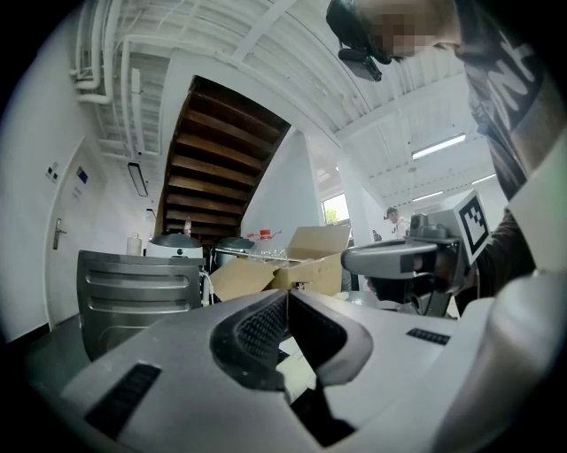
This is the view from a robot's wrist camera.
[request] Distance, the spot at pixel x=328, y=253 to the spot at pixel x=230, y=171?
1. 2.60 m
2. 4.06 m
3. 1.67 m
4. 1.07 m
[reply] 3. 1.67 m
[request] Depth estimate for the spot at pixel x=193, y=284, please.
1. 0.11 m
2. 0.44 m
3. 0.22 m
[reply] 2. 0.44 m
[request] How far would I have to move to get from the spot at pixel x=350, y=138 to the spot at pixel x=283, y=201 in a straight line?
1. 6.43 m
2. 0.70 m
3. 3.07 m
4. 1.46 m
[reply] 4. 1.46 m
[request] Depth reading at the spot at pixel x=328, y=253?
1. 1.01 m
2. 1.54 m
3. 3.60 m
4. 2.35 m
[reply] 1. 1.01 m
